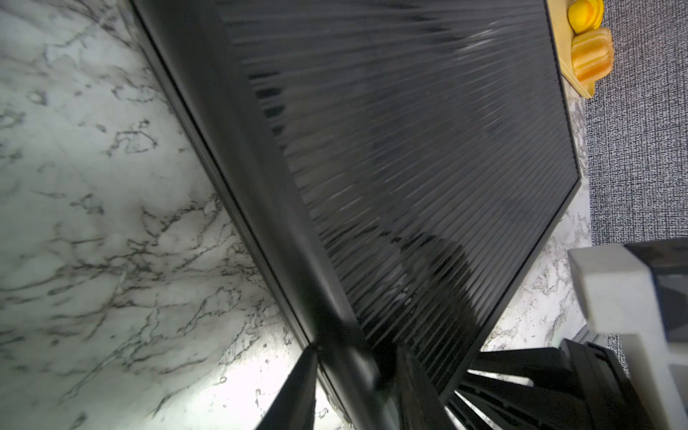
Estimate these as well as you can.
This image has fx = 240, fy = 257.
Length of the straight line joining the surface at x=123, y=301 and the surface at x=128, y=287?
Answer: Around 0.5 centimeters.
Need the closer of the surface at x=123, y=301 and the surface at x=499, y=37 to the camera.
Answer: The surface at x=123, y=301 is closer.
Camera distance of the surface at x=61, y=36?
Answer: 8.6 centimeters or so.
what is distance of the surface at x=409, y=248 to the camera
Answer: About 9.4 centimeters from the camera.
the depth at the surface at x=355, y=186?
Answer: The camera is 8.2 centimeters from the surface at x=355, y=186.
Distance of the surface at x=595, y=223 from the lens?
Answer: 55.9 centimeters or so.
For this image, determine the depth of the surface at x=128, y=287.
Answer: Depth: 9.4 centimeters.
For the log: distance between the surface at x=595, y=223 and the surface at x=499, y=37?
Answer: About 64.5 centimeters, straight-line.
